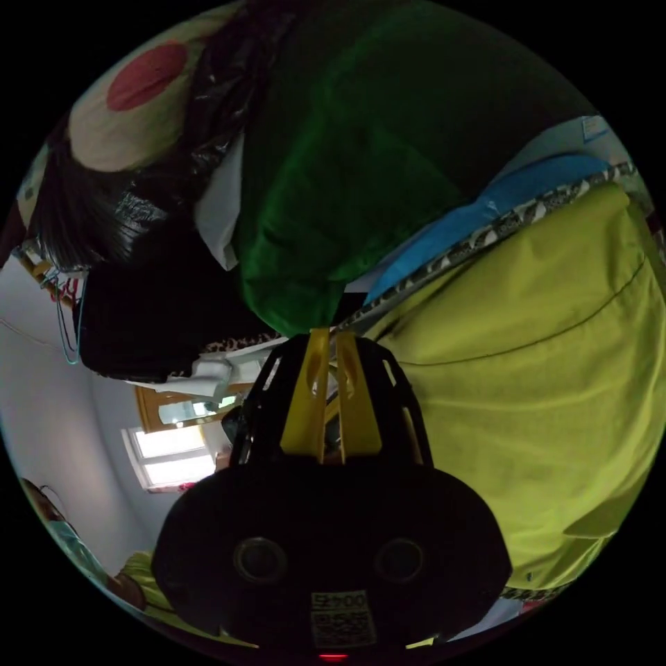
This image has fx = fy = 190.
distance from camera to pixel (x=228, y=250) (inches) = 9.8
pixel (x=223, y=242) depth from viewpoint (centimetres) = 23.5
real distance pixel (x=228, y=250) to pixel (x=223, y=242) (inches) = 0.7
